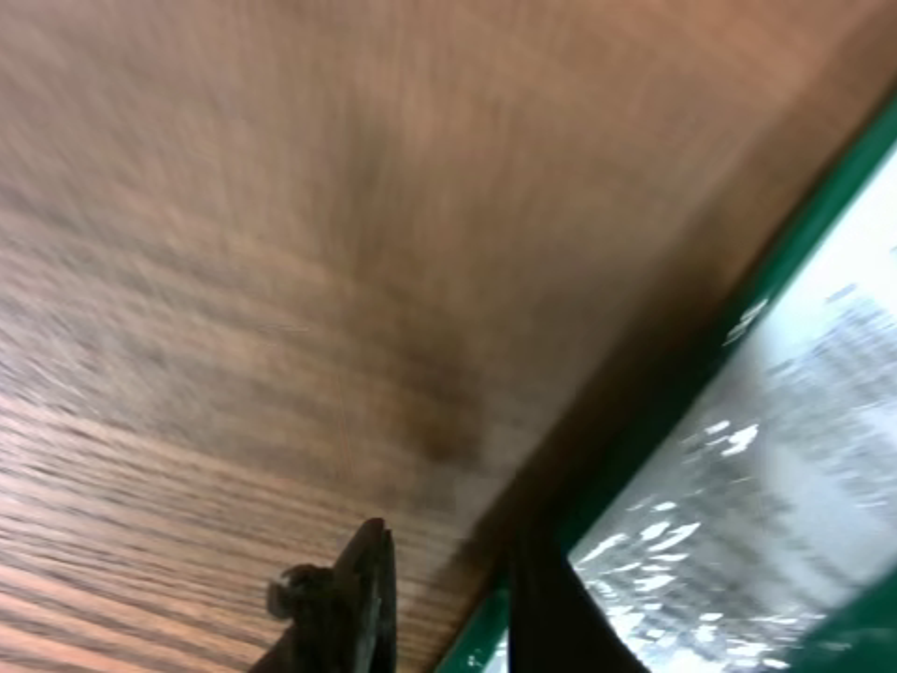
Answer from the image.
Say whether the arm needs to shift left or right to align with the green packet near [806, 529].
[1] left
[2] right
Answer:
2
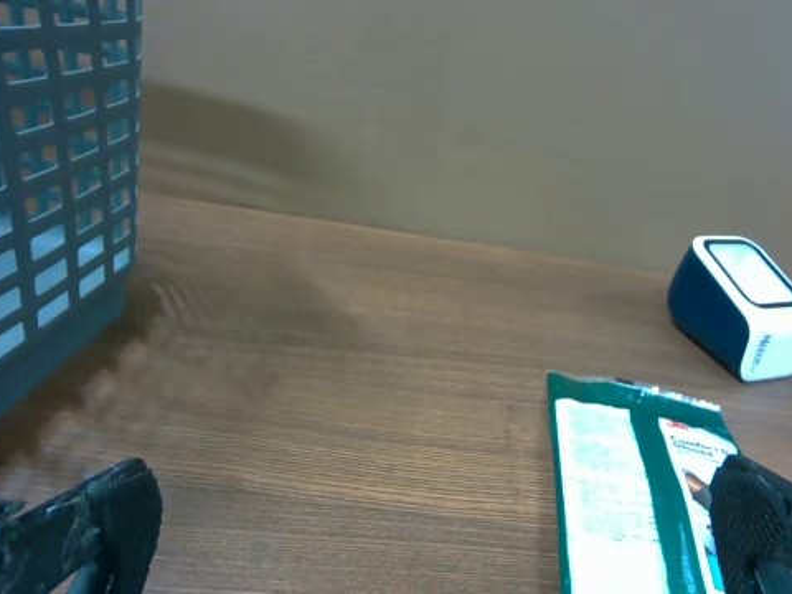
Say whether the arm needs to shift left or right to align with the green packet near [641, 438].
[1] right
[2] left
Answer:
1
